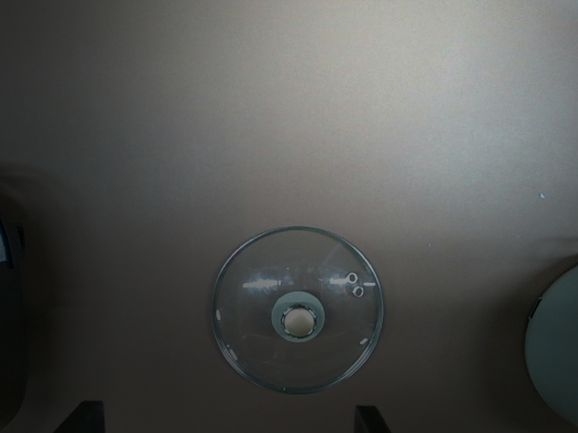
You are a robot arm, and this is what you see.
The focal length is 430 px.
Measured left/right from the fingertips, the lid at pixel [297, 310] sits 6 centimeters to the right.
